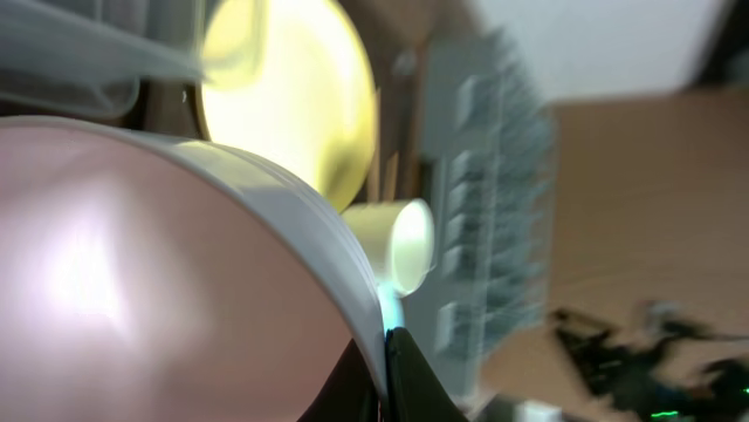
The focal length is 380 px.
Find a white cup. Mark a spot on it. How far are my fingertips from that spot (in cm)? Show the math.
Where the fingertips would meet: at (373, 346), depth ≈ 9.5 cm
White cup: at (391, 226), depth ≈ 29.5 cm
Forward = object depth - fingertip depth = 29.5 - 9.5 = 20.0 cm
Right of the fingertips ≈ 1.2 cm
Down from the fingertips ≈ -2.2 cm
Distance = sqrt(forward^2 + right^2 + down^2) = sqrt(20.0^2 + 1.2^2 + (-2.2)^2) = 20.2 cm
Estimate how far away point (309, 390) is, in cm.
12.5
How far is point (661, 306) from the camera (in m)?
0.430
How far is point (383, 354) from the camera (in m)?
0.078
